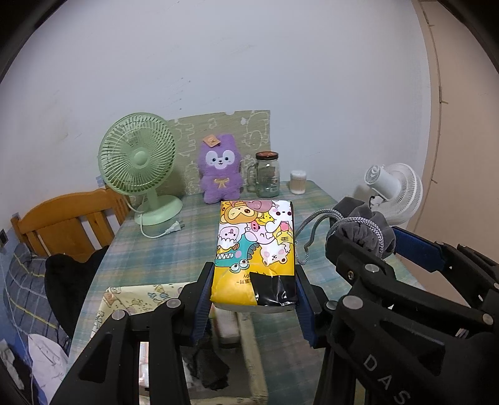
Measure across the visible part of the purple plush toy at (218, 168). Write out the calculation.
Physical size: about 12.8 cm
Edges: (199, 171), (239, 166)
Size in the image = sqrt((239 - 199)^2 + (171 - 166)^2) = 40 px
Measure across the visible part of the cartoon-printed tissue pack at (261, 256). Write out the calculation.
Physical size: about 4.5 cm
Edges: (215, 256), (294, 256)
Size in the image = 294 - 215 = 79 px
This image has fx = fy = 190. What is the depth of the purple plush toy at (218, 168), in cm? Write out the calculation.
Depth = focal length * physical size / size in the image = 190 * 12.8 / 40 = 60.8 cm
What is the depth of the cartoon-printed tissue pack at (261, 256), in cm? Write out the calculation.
Depth = focal length * physical size / size in the image = 190 * 4.5 / 79 = 10.8 cm
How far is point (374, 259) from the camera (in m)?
0.08
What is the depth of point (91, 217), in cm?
59.1
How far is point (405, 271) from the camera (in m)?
0.31
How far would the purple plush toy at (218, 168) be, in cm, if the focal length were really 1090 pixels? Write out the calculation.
Depth = focal length * physical size / size in the image = 1090 * 12.8 / 40 = 348.8 cm
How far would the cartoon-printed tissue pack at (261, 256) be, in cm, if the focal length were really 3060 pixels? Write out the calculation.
Depth = focal length * physical size / size in the image = 3060 * 4.5 / 79 = 174.3 cm
